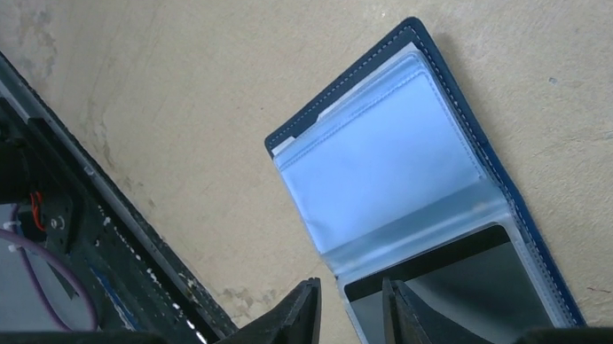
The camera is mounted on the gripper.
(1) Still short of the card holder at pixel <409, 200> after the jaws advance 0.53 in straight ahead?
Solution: Yep
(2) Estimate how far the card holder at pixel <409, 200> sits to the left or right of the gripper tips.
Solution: 1.0 in to the right
